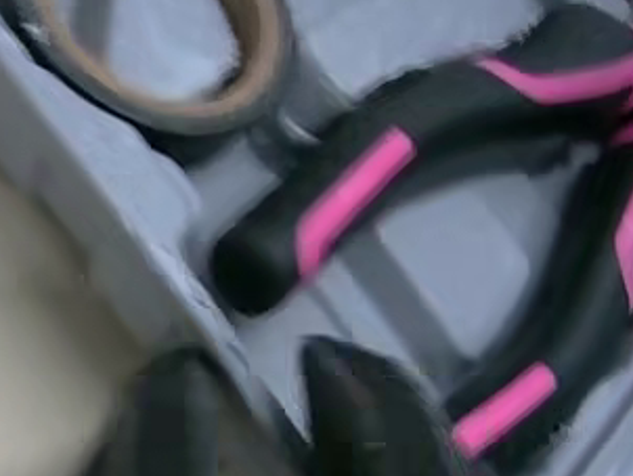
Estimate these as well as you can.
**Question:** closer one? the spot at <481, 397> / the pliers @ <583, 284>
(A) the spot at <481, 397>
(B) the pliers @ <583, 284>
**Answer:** A

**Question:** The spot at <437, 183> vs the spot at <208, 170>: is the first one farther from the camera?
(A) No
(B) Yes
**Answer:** B

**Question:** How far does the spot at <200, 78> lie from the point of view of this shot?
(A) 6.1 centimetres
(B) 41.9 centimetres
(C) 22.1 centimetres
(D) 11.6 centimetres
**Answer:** D

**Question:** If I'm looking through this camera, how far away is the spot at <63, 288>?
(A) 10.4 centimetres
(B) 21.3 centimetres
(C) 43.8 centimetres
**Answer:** A

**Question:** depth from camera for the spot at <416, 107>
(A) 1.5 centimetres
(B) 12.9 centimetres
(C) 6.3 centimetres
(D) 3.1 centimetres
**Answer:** B

